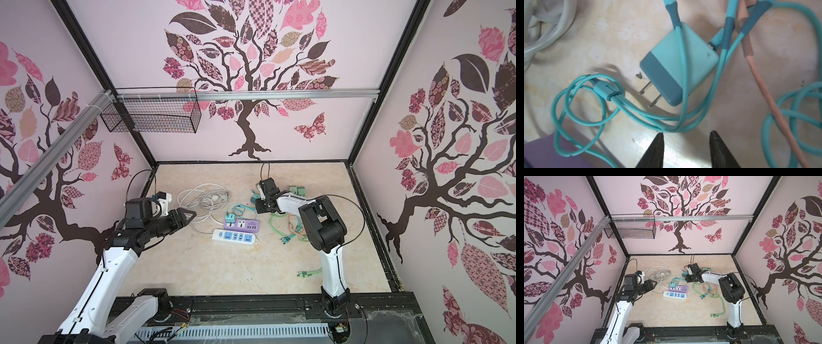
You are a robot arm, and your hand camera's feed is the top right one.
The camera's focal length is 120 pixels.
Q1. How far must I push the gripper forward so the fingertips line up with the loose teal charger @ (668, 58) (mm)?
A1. Around 18 mm to go.

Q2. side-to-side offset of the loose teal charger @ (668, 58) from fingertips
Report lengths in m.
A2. Something like 0.012 m left.

